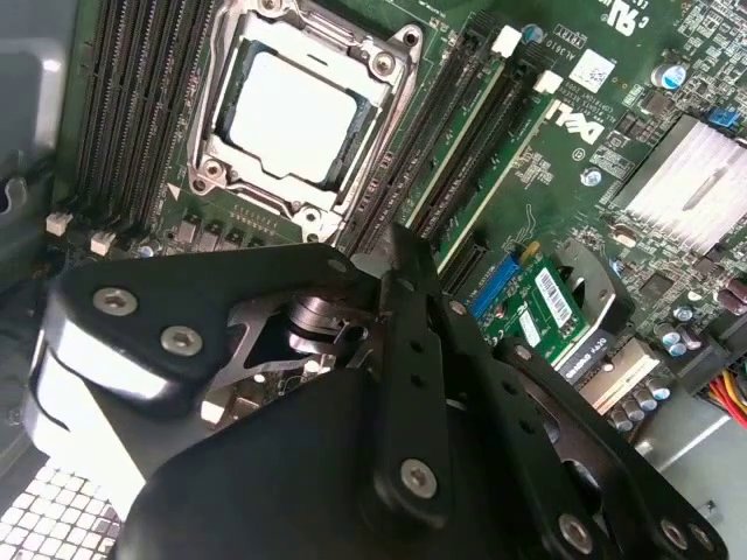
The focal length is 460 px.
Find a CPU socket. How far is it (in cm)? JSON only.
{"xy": [305, 98], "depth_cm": 18.0}
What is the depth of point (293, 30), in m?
0.169
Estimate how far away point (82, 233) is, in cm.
20.6
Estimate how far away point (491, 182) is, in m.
0.172
